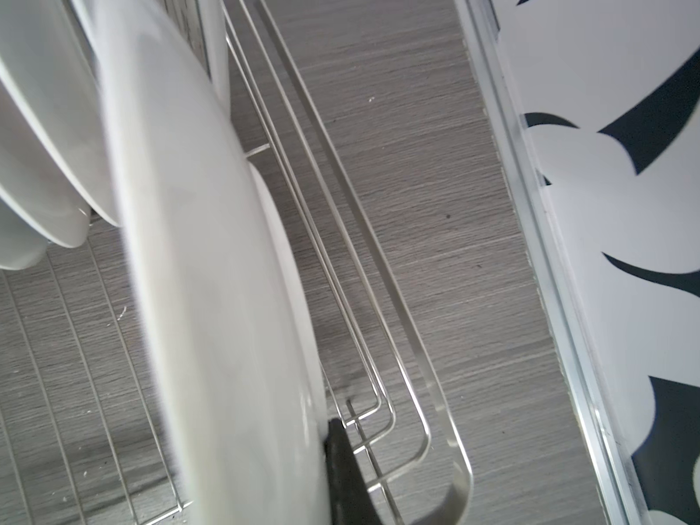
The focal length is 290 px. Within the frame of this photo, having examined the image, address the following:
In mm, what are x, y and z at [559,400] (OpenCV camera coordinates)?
(161, 101, 250)

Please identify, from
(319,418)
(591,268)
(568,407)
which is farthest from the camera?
(591,268)

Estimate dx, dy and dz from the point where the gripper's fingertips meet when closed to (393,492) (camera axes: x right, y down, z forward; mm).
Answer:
(44, 110, 130)

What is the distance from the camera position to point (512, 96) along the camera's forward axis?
0.336m

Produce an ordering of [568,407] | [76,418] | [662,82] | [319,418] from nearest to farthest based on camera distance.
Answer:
1. [319,418]
2. [76,418]
3. [662,82]
4. [568,407]

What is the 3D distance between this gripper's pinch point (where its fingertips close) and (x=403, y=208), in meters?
0.194

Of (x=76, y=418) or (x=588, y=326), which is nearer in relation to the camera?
(x=76, y=418)

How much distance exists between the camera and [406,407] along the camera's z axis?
232 millimetres

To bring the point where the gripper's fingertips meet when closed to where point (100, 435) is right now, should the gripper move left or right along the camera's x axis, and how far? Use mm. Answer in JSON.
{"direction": "left", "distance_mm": 174}

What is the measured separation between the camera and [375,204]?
9.87 inches

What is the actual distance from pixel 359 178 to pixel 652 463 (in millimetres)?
334

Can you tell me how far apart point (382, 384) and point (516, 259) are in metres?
0.147

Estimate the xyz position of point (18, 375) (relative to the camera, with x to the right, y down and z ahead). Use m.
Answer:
(-0.254, 0.081, 0.193)

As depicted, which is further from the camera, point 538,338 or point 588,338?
point 588,338

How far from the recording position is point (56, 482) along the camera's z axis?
18.9 cm

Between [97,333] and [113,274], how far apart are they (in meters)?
0.044

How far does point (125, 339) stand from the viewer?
207 mm

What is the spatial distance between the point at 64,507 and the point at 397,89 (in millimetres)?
406

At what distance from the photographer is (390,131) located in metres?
0.261

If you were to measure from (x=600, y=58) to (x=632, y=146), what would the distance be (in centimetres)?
6.9

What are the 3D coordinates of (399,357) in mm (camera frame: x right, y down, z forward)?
(37, 70, 235)

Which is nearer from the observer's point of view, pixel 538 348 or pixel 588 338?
pixel 538 348

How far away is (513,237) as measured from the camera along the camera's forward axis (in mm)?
263

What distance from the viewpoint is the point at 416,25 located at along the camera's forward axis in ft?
0.913

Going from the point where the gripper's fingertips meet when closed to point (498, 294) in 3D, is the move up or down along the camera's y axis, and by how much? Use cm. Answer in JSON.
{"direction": "up", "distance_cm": 2.7}

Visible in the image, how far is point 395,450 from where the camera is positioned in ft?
0.744

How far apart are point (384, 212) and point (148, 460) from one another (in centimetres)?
25.5
